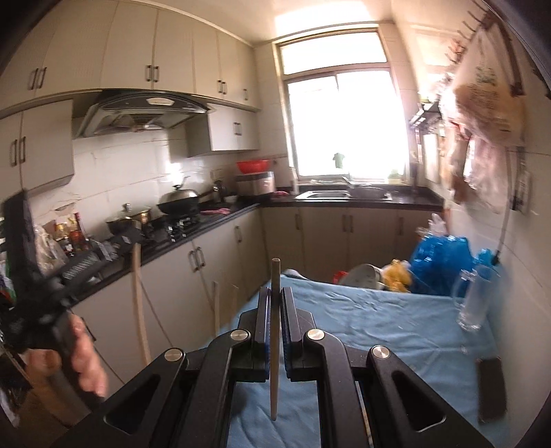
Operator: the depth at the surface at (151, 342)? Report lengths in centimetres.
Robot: About 88.8 centimetres.
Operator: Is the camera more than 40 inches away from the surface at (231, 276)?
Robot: yes
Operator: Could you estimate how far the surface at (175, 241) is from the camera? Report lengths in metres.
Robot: It's about 1.051 metres away.
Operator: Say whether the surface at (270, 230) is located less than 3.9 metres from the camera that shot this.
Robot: yes
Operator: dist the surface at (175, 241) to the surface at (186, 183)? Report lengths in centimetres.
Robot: Around 84.8 centimetres.
